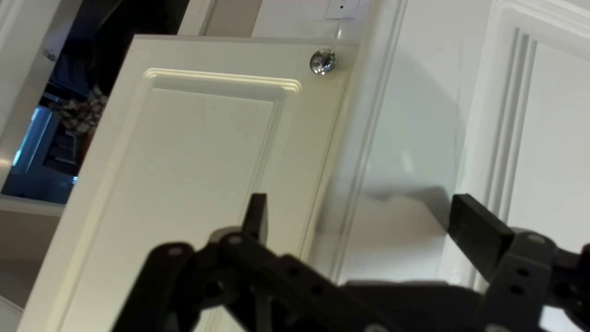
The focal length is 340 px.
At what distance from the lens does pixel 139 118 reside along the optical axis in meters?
0.46

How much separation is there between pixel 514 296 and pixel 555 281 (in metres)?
0.04

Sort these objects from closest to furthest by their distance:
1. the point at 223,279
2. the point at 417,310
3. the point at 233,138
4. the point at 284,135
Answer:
the point at 417,310 < the point at 223,279 < the point at 284,135 < the point at 233,138

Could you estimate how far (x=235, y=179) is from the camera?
1.246 ft

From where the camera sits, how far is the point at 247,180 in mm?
373

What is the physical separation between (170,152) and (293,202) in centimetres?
18.6

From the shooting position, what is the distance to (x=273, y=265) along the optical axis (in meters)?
0.09

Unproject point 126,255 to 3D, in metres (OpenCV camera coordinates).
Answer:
(-0.201, 0.106, 0.403)

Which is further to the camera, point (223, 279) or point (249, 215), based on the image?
point (249, 215)

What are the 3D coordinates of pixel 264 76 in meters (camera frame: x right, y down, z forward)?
(-0.038, -0.109, 0.409)

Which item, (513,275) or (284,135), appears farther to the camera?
(284,135)

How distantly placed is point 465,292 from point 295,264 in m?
0.05

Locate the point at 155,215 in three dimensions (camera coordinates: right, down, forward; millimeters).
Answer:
(-169, 59, 406)

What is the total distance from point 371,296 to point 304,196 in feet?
0.82

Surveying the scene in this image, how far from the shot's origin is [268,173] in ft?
1.20

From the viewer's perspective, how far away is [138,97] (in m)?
0.48

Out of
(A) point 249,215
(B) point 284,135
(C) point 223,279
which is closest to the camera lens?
(C) point 223,279

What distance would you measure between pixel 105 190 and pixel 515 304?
47.2 cm

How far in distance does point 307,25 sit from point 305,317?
83.5cm

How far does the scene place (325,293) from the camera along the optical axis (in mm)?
83

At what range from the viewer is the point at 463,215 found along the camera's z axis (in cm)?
14.6

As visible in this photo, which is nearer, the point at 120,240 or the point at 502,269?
the point at 502,269

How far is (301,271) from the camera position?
0.09 metres
